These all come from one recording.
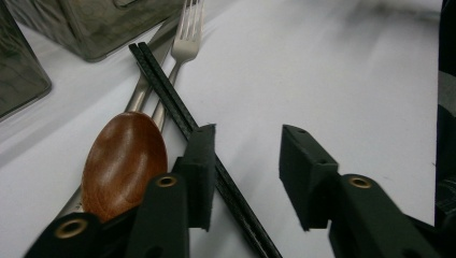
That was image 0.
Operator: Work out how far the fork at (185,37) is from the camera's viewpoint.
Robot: It's 21.9 cm away.
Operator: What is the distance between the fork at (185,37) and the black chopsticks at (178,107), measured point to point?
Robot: Best guess: 9.2 cm.
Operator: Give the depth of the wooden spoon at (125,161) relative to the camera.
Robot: It's roughly 12.3 cm from the lens.
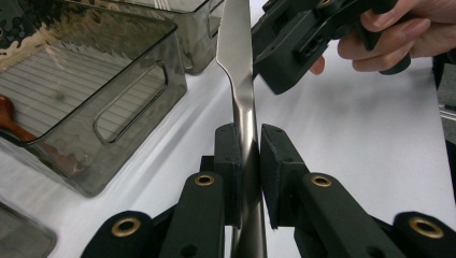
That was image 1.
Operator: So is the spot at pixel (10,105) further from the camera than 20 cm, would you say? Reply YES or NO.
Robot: YES
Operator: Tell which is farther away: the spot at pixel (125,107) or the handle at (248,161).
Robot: The spot at pixel (125,107) is further away.
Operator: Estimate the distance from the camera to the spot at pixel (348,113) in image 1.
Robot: Roughly 24.7 cm.
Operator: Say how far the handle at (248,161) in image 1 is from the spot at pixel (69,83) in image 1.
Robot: I get 28.3 cm.
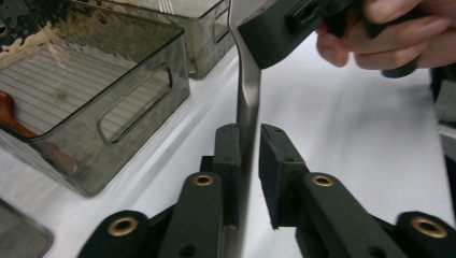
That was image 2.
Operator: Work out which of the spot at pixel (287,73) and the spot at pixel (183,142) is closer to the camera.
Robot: That would be the spot at pixel (183,142).
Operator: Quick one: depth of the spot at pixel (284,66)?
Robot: 31.3 cm.
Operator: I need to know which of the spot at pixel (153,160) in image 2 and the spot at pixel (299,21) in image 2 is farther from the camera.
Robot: The spot at pixel (153,160) in image 2 is further.
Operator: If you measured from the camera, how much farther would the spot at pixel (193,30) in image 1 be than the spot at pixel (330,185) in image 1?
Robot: Roughly 17.8 cm.
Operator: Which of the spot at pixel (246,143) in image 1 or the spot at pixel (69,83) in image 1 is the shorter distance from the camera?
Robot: Pretty sure it's the spot at pixel (246,143) in image 1.
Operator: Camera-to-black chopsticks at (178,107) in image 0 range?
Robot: 16.2 cm, roughly.
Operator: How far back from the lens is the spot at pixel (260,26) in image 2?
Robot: That's 10.6 cm.
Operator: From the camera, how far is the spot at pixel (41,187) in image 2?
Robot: About 19.2 cm.
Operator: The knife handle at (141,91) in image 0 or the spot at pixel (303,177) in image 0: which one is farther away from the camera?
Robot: That's the knife handle at (141,91) in image 0.
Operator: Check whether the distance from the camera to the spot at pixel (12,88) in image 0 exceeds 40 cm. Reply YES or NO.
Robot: NO
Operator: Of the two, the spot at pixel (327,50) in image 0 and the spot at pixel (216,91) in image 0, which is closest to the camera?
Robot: It looks like the spot at pixel (216,91) in image 0 is nearer.
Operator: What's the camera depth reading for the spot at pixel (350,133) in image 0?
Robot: It's roughly 18.3 cm from the lens.
